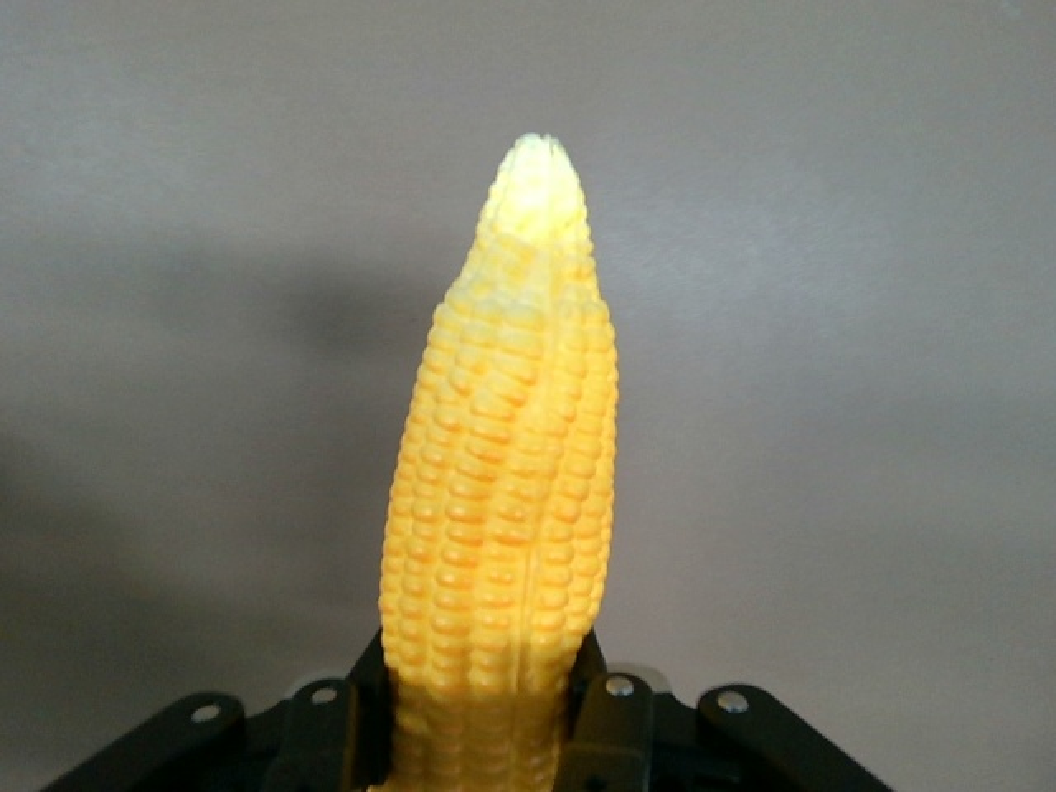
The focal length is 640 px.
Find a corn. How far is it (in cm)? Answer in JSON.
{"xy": [500, 507], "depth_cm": 11.1}
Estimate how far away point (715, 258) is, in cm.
29.6
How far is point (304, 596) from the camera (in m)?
0.33
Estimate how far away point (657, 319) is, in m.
0.30
